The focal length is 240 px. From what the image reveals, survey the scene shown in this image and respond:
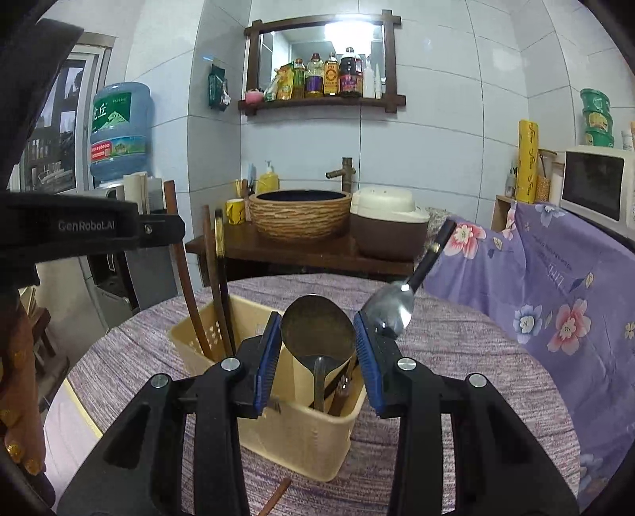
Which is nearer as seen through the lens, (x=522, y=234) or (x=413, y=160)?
(x=522, y=234)

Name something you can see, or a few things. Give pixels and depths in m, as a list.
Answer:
- large dark spoon [317,327]: 0.119 m
- round counter [476,357]: 0.302 m
- utensil basket [293,432]: 0.124 m

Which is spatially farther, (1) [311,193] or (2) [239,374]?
(1) [311,193]

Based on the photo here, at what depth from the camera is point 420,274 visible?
142 mm

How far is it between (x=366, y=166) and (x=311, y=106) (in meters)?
0.386

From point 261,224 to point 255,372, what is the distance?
0.755 meters

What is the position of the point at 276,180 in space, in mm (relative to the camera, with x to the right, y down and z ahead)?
(-199, -355, 1104)

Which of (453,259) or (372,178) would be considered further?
(372,178)

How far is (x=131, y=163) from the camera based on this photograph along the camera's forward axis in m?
0.677

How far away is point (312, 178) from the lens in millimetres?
1109

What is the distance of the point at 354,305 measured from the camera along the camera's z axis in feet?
1.521

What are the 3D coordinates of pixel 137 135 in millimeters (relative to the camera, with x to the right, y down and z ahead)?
(-689, -462, 656)

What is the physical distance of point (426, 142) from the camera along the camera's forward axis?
938 millimetres

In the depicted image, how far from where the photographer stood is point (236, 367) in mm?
76

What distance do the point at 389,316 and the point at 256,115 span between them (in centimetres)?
121.6

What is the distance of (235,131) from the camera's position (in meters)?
1.043

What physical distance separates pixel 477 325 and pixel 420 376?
0.405 m

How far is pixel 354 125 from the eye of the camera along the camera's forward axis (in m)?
0.980
